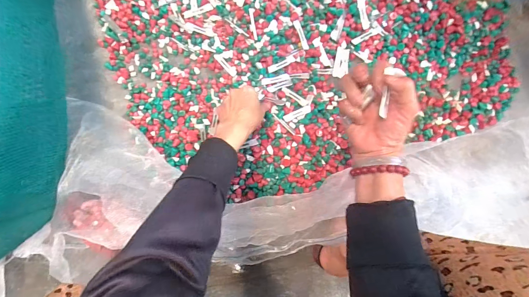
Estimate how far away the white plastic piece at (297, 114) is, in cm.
52.6
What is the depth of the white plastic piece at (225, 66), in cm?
54.0
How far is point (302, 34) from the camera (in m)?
0.527
